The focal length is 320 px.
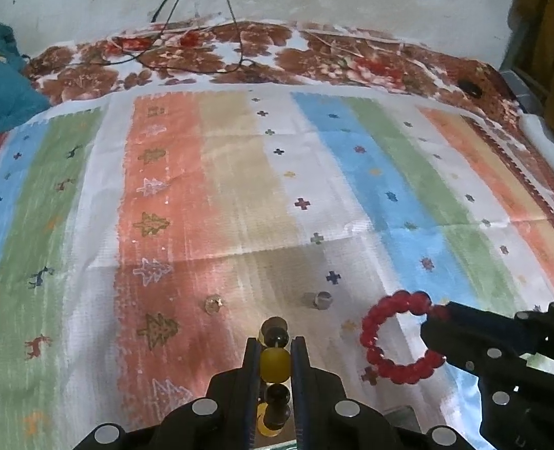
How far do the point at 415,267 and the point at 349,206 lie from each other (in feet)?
0.39

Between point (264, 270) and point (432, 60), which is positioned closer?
point (264, 270)

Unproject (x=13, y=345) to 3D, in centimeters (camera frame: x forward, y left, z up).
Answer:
(22.5, 27.6, -11.2)

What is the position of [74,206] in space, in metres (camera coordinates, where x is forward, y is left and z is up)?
(0.356, 0.265, 0.034)

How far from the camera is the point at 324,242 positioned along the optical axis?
1.210 ft

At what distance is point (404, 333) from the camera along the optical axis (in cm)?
29.9

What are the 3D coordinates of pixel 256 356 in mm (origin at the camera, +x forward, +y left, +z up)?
(103, 7, -45)

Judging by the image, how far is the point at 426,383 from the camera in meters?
0.26

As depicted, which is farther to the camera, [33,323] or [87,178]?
[87,178]

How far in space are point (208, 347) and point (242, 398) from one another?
206mm

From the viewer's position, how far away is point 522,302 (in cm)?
35.6

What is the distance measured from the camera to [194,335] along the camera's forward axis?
10.69 inches

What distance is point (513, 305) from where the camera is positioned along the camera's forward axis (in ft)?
1.15

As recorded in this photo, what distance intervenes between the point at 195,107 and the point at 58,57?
1.724ft

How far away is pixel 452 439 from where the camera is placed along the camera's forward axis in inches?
2.14

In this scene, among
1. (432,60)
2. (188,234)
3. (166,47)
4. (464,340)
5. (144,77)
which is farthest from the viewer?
(432,60)

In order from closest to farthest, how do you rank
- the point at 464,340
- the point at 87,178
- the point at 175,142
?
the point at 464,340 < the point at 87,178 < the point at 175,142

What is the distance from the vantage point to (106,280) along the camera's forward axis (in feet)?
0.96

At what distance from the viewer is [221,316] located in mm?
291

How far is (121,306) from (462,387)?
0.36 meters

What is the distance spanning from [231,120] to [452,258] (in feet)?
1.35

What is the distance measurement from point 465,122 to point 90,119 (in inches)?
35.68

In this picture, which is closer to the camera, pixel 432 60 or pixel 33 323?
pixel 33 323
